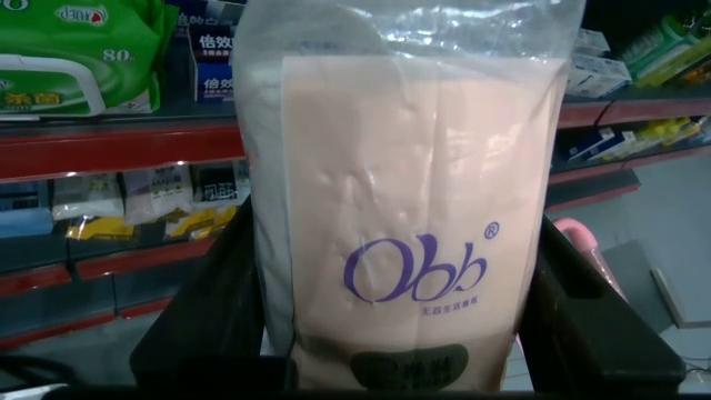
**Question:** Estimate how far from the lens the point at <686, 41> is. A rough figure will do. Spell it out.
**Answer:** fifty-eight centimetres

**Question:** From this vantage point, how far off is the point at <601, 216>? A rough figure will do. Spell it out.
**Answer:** one hundred eighty centimetres

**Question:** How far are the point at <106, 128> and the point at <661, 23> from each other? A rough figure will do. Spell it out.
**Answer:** seventy-seven centimetres

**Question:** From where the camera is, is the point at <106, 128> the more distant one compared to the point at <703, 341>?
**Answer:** no

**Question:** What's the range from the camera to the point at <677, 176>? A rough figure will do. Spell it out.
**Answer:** two hundred fifteen centimetres

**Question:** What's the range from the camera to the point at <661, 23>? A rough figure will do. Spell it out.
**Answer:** fifty-seven centimetres

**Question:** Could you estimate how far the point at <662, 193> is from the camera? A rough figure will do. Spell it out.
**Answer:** two hundred five centimetres

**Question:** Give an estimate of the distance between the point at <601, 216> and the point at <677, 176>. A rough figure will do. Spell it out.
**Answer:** eighty-one centimetres

